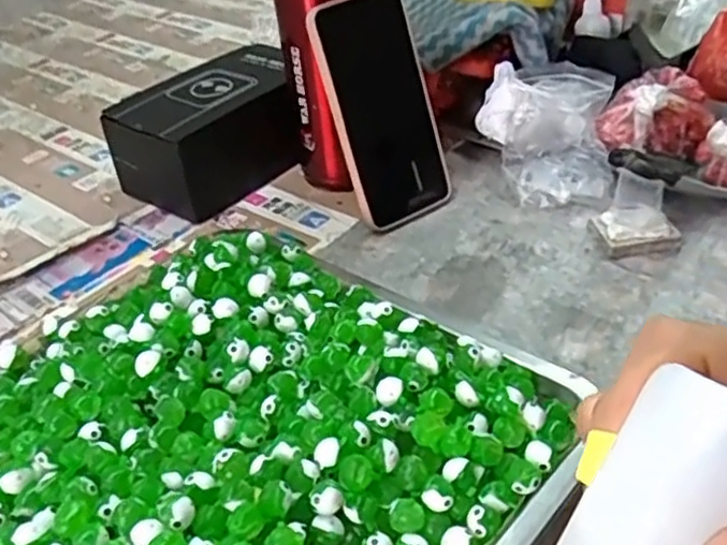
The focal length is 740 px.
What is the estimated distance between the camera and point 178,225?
1.909ft

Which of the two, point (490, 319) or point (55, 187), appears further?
point (55, 187)

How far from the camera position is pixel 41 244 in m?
0.580

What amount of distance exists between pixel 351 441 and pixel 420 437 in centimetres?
3.3

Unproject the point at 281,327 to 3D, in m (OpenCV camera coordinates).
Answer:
(-0.047, 0.032, 0.425)

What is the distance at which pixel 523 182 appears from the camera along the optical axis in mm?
563

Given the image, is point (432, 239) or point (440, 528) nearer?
point (440, 528)

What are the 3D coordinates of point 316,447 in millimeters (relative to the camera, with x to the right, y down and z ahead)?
(-22, 82, 345)

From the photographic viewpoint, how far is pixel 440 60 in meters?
0.606

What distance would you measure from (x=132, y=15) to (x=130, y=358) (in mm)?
761

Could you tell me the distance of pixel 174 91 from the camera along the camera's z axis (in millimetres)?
602

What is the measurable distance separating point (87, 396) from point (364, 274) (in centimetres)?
20.1

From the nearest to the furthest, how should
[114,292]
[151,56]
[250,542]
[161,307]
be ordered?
[250,542] < [161,307] < [114,292] < [151,56]

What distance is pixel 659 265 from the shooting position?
484 millimetres

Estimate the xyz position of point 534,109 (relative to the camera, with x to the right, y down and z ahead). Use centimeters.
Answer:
(12.9, -12.3, 56.1)

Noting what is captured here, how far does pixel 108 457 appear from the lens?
0.348 m

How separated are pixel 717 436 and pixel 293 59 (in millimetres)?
470

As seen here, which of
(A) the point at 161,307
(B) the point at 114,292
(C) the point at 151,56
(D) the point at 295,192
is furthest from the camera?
(C) the point at 151,56

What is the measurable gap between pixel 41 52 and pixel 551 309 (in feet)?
2.513

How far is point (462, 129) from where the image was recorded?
63.2 cm

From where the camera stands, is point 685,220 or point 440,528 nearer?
point 440,528

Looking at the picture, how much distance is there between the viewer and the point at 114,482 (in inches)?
13.38

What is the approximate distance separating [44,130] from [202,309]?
0.425 m
